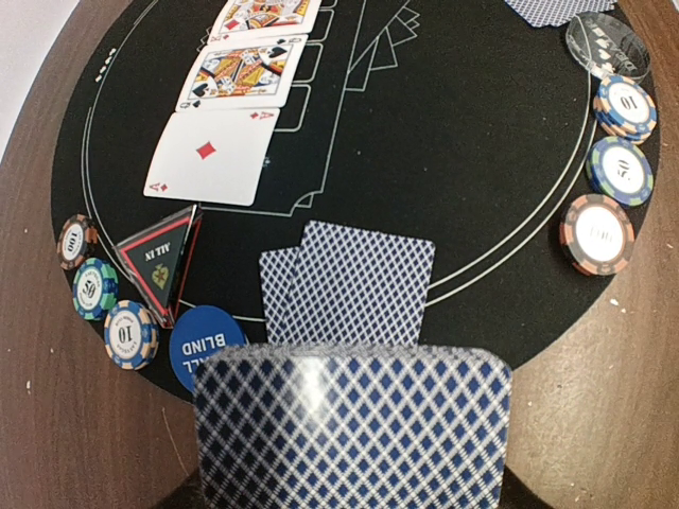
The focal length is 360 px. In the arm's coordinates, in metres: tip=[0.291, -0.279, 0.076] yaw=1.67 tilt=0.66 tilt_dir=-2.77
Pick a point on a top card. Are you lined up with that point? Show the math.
Top card: at (244, 18)
Where the gripper would land if lowered vertically: (352, 450)
Error right in the picture ≈ -0.094 m
Error up in the picture ≈ 0.259 m
Picture right, in the arm's axes = (cos(yaw), sin(yaw)) = (cos(1.67), sin(1.67)) = (-0.099, 0.995)
Picture up, in the arm's axes = (-sin(yaw), cos(yaw)) = (-0.995, -0.099)
Move = error right · picture right + error up · picture up = -0.094 · (-0.099, 0.995) + 0.259 · (-0.995, -0.099) = (-0.248, -0.119) m
Target = tip + move = (0.291, -0.279) + (-0.248, -0.119) = (0.043, -0.398) m
Length of the move = √((-0.248)² + (-0.119)²) = 0.275 m
Lined up (within 0.02 m)? 0.275 ≥ 0.02, so no
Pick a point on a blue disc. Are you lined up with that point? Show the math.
Blue disc: at (206, 329)
Where the gripper would land if lowered vertically: (352, 450)
Error right in the picture ≈ -0.090 m
Error up in the picture ≈ 0.036 m
Picture right, in the arm's axes = (cos(yaw), sin(yaw)) = (cos(1.67), sin(1.67)) = (-0.099, 0.995)
Picture up, in the arm's axes = (-sin(yaw), cos(yaw)) = (-0.995, -0.099)
Move = error right · picture right + error up · picture up = -0.090 · (-0.099, 0.995) + 0.036 · (-0.995, -0.099) = (-0.027, -0.093) m
Target = tip + move = (0.291, -0.279) + (-0.027, -0.093) = (0.264, -0.372) m
Length of the move = √((-0.027)² + (-0.093)²) = 0.097 m
Lined up (within 0.02 m)? 0.097 ≥ 0.02, so no
